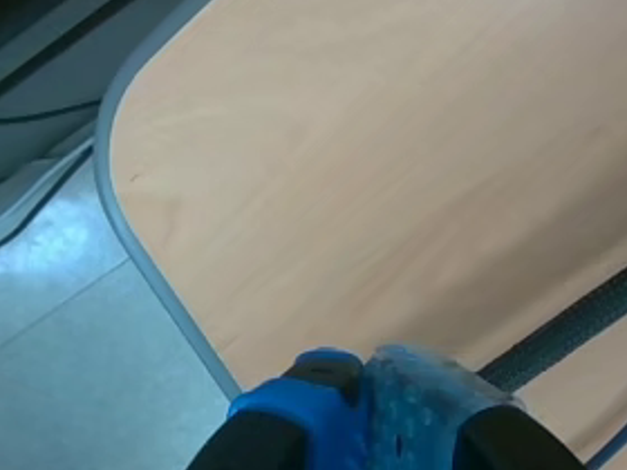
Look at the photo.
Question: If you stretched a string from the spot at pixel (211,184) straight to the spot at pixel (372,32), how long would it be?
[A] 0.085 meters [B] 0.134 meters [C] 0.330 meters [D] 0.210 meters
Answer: [A] 0.085 meters

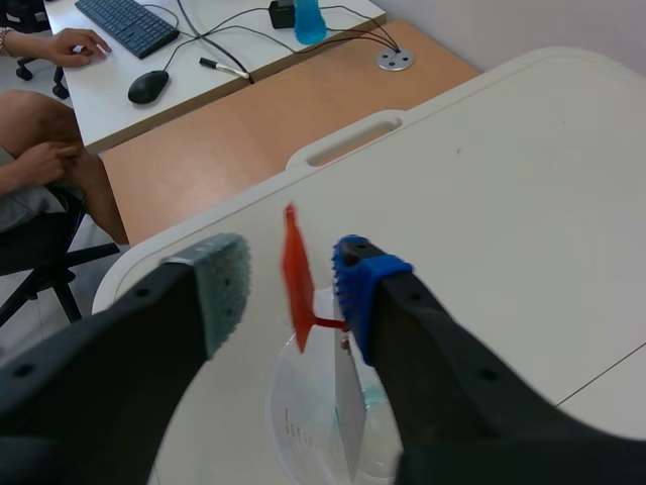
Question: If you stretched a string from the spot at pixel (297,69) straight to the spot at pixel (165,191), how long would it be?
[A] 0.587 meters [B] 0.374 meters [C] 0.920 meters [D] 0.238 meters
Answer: [B] 0.374 meters

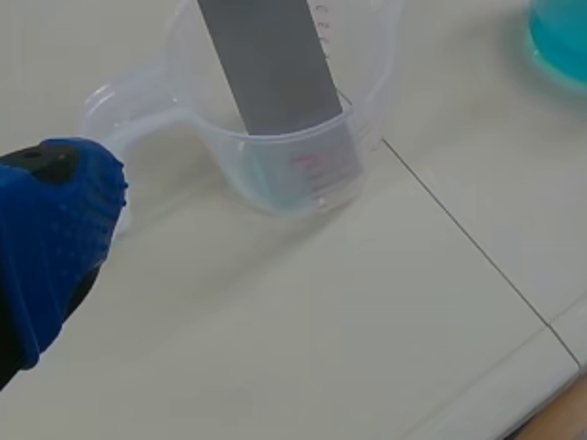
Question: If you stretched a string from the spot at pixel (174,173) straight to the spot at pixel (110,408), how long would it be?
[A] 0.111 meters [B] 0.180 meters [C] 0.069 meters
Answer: [A] 0.111 meters

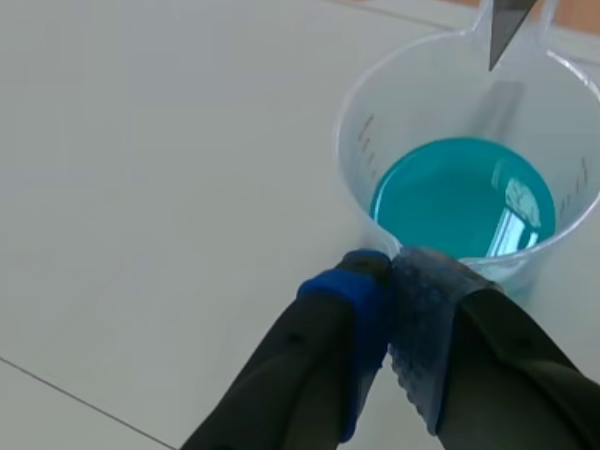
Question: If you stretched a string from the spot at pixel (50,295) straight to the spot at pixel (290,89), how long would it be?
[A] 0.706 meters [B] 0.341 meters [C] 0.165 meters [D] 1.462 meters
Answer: [C] 0.165 meters

